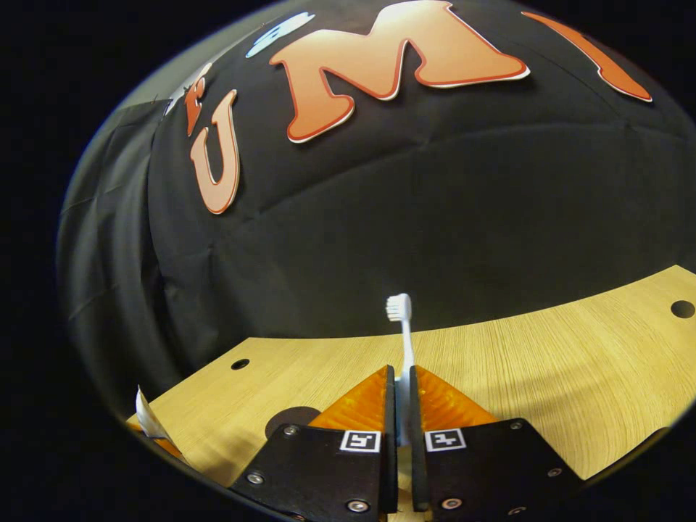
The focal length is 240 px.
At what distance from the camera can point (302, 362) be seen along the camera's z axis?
0.413 metres

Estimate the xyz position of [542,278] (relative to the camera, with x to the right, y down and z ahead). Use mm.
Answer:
(271, 27, 241)

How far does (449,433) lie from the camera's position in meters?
0.053

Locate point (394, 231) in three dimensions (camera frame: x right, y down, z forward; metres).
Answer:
(0.062, -0.046, 0.311)

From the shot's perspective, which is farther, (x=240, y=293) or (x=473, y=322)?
(x=240, y=293)

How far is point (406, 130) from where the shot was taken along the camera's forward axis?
23.9 cm

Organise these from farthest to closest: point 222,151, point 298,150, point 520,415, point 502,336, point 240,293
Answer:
1. point 240,293
2. point 222,151
3. point 298,150
4. point 502,336
5. point 520,415

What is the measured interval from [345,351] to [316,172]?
34.9 cm

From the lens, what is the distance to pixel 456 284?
1.003 feet

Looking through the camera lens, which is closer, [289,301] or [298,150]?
[298,150]

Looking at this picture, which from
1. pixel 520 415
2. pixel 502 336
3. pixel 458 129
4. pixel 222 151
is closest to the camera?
pixel 520 415

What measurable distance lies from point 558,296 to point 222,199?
67.4 centimetres

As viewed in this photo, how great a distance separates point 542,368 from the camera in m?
0.169

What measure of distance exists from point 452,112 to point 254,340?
29.14 inches

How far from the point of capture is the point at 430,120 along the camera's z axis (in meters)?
0.220

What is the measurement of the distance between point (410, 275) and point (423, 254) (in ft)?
0.142

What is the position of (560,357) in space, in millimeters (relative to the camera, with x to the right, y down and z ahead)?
(247, 134, 166)

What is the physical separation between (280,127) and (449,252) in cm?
34.7

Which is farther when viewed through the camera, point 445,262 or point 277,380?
point 277,380

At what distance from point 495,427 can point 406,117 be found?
12.88 inches

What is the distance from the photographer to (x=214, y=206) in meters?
0.478

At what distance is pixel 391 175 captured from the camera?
0.276 meters

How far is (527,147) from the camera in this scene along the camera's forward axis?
0.589ft
